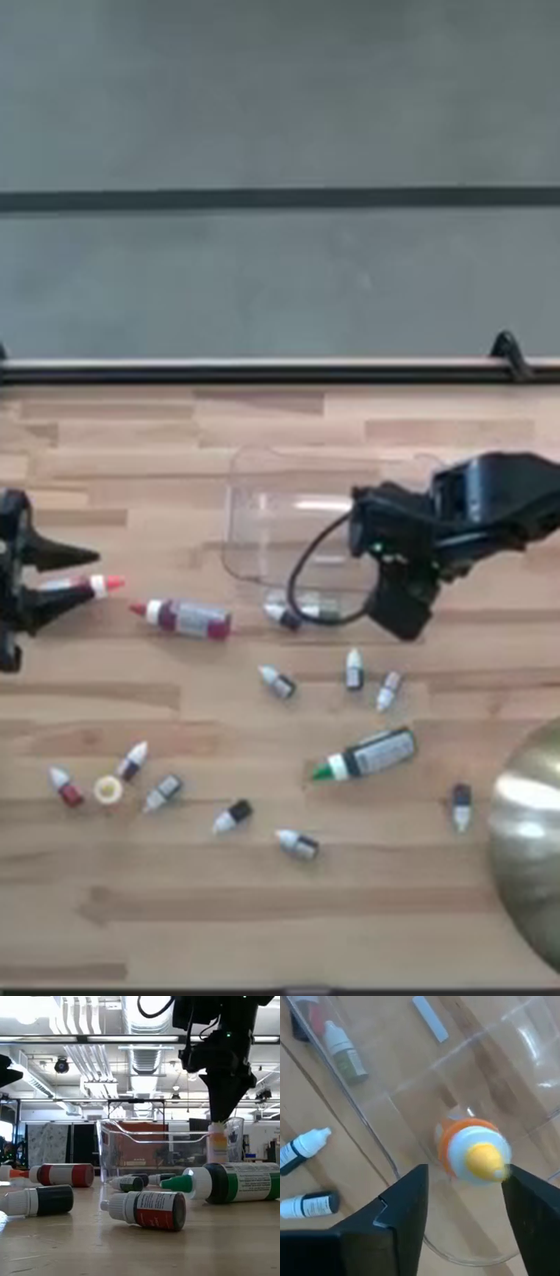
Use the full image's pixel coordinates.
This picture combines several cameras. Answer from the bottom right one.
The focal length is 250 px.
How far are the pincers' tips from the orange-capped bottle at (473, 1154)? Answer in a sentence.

The distance from the fingertips to the orange-capped bottle at (473, 1154) is 0.013 meters.

